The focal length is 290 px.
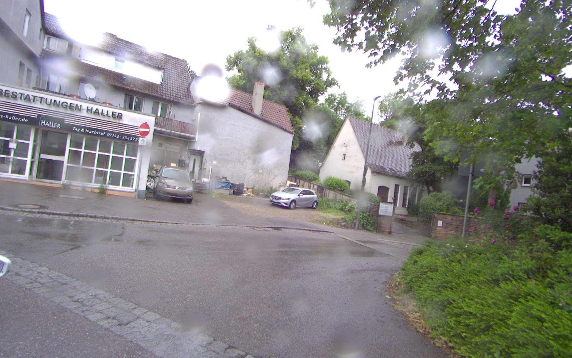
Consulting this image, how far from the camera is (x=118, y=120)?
13388mm

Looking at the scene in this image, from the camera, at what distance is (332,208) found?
2164cm

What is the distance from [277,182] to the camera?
28.3 meters

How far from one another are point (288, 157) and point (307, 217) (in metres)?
11.7

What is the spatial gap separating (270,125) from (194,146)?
23.7 ft

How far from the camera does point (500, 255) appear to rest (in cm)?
424

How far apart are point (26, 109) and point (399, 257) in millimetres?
15754

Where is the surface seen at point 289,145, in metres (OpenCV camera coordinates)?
(0.22, -3.87, 28.68)

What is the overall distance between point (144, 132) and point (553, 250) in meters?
13.1

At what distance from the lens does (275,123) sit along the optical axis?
27.6 meters

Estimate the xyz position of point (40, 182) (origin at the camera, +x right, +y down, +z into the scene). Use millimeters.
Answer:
(-10482, -182, 12500)

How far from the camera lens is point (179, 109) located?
24.6 metres

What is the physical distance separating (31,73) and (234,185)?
14992 millimetres

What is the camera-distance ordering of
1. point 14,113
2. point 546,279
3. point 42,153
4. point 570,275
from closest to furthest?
point 570,275 → point 546,279 → point 14,113 → point 42,153

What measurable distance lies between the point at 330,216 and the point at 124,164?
1203 cm

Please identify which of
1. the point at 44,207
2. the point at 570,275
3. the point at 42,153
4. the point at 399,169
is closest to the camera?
the point at 570,275

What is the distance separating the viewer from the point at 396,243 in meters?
15.6

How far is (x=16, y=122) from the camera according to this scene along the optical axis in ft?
38.6

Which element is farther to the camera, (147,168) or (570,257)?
(147,168)

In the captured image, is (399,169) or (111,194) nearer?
(111,194)

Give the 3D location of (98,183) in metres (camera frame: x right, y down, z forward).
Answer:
(-8.39, -0.13, 13.06)

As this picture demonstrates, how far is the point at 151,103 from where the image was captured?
23429 millimetres

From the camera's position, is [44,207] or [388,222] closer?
[44,207]
